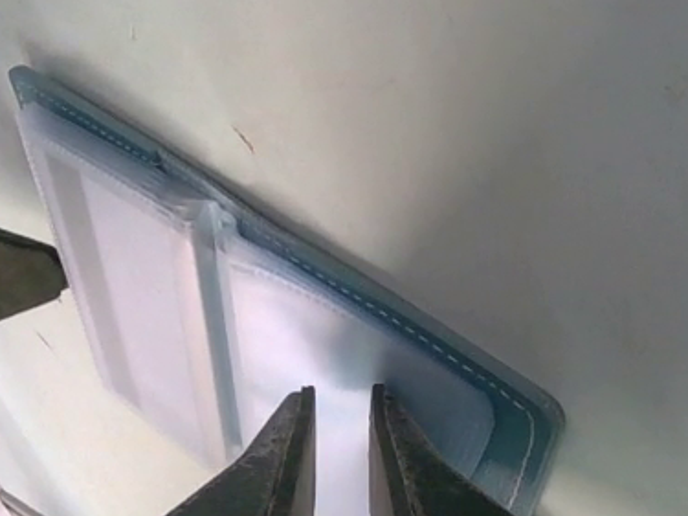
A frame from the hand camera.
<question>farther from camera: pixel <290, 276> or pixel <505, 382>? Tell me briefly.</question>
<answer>Farther: pixel <290, 276></answer>
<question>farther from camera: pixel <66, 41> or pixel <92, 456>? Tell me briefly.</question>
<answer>Farther: pixel <92, 456></answer>
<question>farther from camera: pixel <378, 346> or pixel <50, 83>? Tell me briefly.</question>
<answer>Farther: pixel <50, 83></answer>
